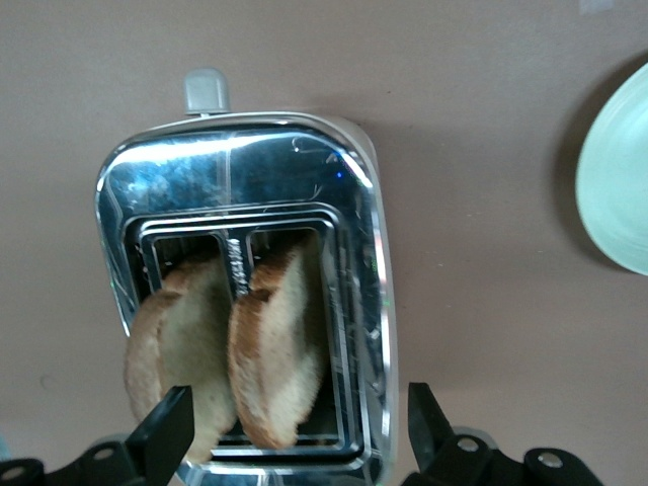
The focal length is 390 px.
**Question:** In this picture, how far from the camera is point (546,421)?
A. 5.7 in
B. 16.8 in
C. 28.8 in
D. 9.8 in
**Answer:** B

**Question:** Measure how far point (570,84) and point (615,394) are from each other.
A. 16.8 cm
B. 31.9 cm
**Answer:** B

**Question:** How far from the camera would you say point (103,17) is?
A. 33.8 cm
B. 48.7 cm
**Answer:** A

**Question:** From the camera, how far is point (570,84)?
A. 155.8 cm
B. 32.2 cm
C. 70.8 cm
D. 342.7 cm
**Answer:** B

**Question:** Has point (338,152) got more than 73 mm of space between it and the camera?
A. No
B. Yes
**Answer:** B

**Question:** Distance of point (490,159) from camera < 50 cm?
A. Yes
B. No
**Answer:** A

